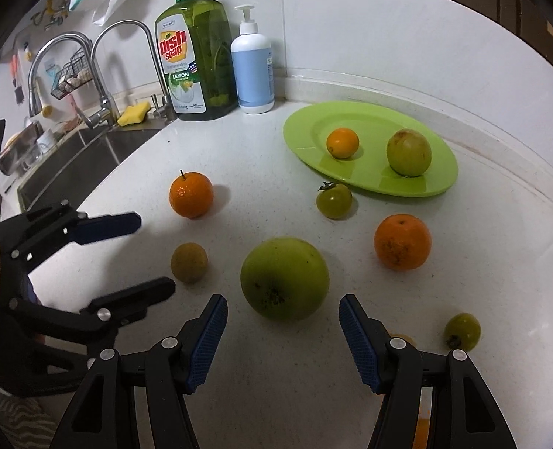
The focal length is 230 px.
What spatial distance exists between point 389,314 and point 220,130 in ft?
1.02

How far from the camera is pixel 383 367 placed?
0.06 meters

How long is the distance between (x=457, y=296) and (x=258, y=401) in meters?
0.16

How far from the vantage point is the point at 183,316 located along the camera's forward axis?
0.14m

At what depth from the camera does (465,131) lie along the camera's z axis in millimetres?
252

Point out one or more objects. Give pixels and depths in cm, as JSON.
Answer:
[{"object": "yellowish-green fruit", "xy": [408, 152], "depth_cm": 18.3}, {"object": "small green fruit", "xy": [463, 331], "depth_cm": 9.4}, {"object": "green tomato", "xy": [333, 201], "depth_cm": 17.2}, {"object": "green plate", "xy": [302, 138], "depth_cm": 24.6}, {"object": "orange", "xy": [402, 241], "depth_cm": 12.9}, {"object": "big green apple", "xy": [285, 278], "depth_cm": 10.9}]

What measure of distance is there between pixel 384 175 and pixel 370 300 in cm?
13.1

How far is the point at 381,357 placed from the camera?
0.209ft

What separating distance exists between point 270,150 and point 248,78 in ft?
0.45

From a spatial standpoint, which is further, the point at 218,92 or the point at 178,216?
the point at 218,92

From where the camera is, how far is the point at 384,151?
24.4 cm

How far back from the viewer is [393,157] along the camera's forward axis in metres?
0.20

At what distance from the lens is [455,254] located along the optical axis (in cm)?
15.4

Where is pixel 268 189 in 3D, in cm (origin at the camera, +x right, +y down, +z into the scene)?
(-0.8, -3.3, 21.6)

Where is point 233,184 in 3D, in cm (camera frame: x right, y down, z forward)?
(-4.3, -4.0, 22.4)

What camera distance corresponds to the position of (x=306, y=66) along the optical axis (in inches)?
12.64

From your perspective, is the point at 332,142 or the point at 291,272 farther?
the point at 332,142
